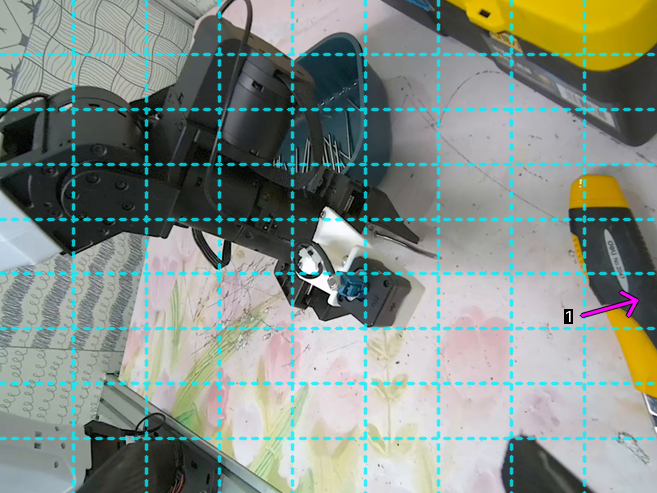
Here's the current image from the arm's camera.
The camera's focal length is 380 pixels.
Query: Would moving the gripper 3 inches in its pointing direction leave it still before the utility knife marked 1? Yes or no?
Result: Yes.
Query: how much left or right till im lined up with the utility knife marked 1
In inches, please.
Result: 7.2 inches right.
